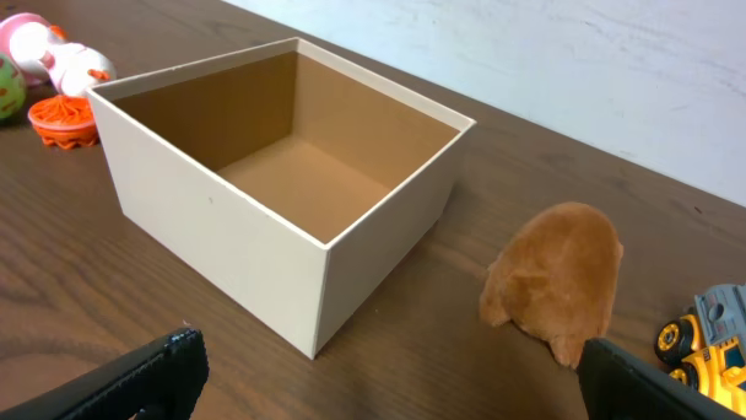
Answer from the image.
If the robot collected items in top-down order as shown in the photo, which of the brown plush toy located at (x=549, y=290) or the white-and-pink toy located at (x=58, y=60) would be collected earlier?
The white-and-pink toy.
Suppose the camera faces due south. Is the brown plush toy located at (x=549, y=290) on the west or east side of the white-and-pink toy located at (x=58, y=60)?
West.
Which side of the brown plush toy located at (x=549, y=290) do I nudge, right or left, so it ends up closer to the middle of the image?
Right.
